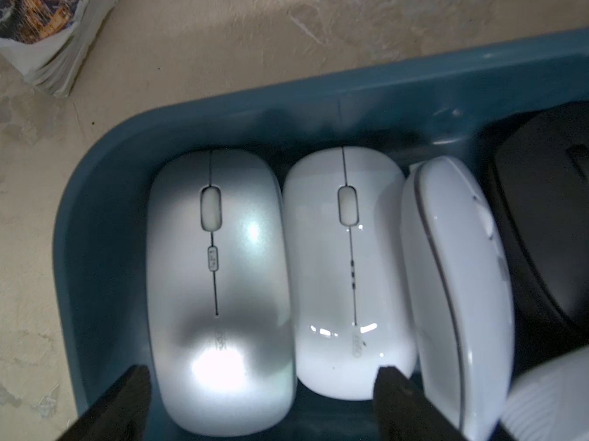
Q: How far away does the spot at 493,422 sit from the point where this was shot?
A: approximately 10.3 cm
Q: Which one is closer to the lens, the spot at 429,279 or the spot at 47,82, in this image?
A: the spot at 429,279
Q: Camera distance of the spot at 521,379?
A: approximately 12.0 cm
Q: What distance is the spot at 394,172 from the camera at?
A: approximately 12.1 cm
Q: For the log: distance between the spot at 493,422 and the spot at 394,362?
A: approximately 3.2 cm
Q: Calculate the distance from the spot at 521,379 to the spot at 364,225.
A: approximately 7.9 cm
